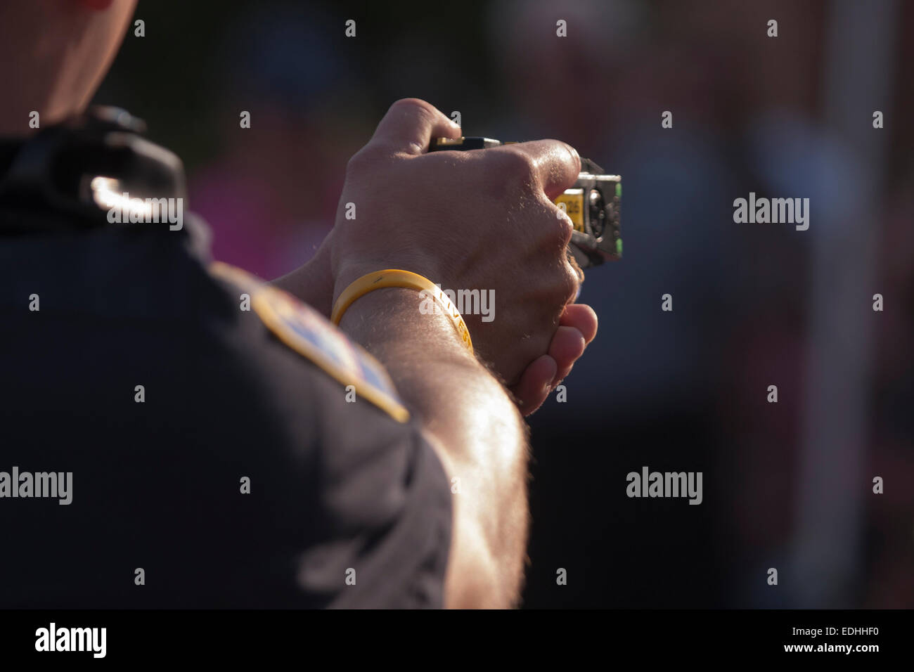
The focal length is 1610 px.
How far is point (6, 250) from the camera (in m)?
0.594
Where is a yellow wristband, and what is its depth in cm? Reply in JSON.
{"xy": [399, 282], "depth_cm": 78.7}
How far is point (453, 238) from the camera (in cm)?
84.1
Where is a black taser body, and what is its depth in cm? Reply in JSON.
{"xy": [576, 205], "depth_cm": 93.2}
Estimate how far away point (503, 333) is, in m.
0.873
